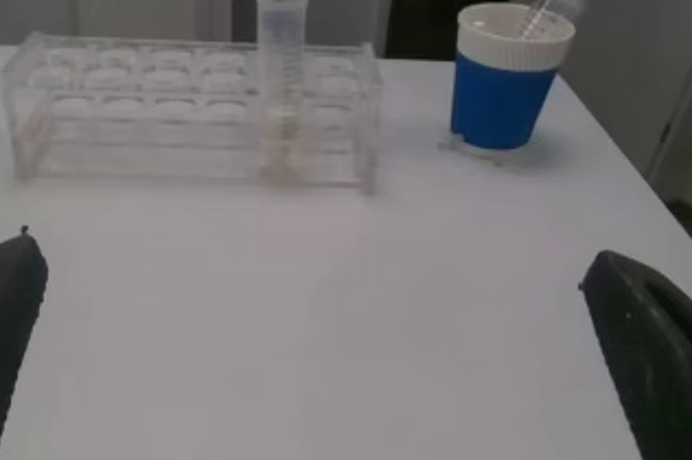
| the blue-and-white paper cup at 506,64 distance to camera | 47 cm |
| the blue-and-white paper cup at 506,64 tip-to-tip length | 10 cm |
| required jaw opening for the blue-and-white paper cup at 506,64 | 6 cm |
